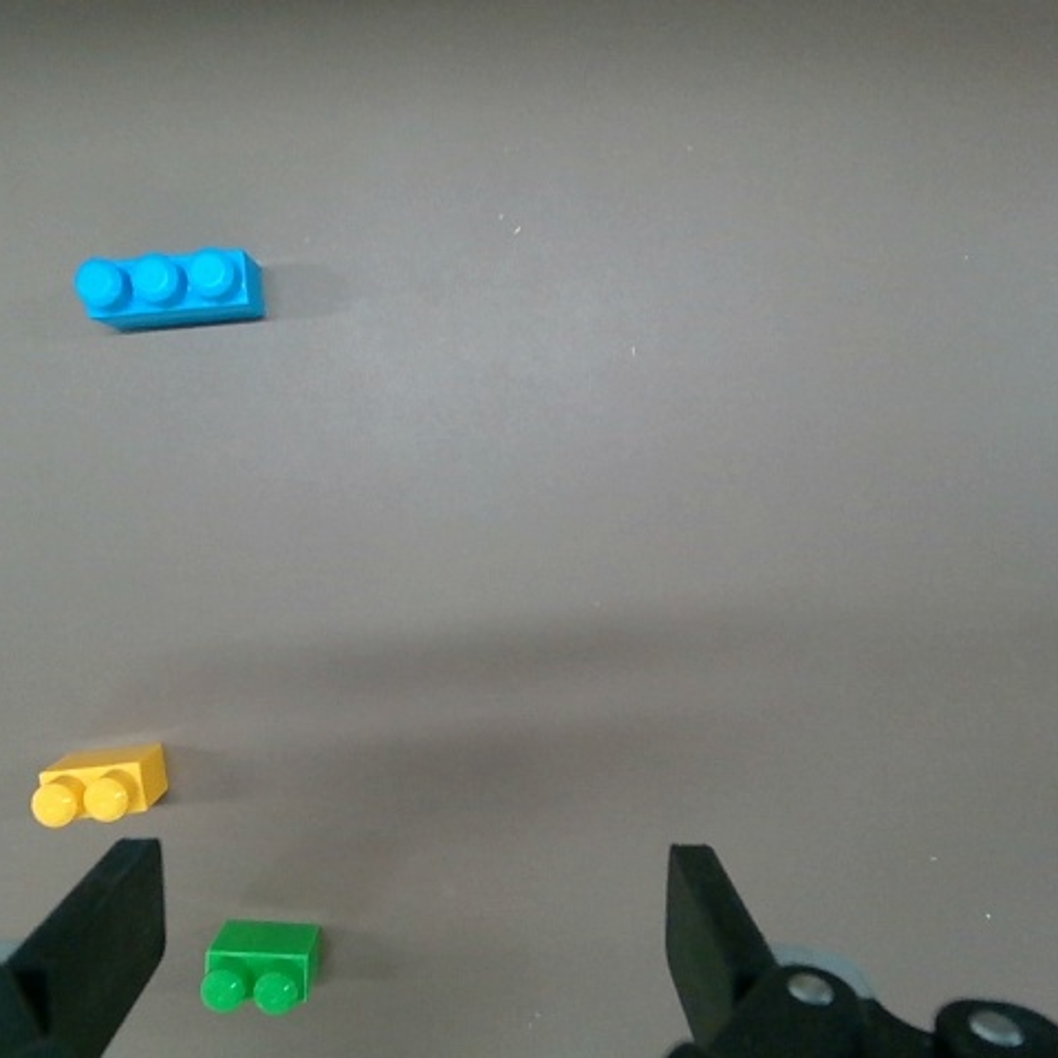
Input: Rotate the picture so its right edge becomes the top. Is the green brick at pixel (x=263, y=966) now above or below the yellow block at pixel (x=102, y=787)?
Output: above
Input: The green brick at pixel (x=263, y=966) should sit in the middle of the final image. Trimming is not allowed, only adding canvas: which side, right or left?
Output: left
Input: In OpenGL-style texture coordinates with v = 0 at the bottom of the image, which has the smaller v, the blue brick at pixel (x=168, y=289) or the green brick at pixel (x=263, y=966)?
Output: the green brick
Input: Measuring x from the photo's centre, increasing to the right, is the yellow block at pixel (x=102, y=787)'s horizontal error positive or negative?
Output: negative
